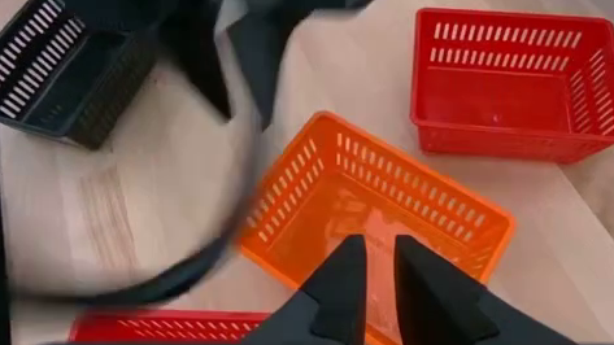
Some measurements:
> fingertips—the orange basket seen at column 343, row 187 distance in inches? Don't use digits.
Nine inches
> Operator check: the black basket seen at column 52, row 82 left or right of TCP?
Left
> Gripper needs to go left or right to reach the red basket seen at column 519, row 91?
Right
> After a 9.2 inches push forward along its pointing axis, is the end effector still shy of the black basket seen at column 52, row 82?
Yes
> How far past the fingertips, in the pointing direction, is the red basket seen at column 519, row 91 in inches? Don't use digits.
Eleven inches
